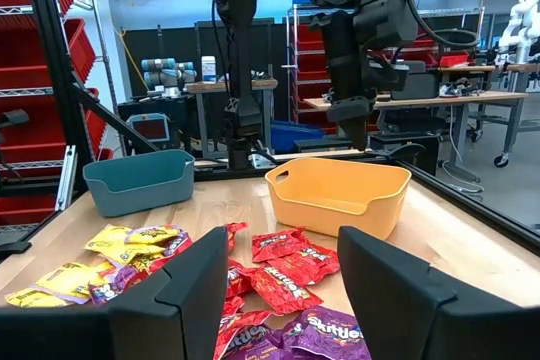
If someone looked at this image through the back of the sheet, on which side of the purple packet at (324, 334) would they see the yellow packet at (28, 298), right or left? right
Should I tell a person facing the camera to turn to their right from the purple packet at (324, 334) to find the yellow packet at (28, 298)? yes
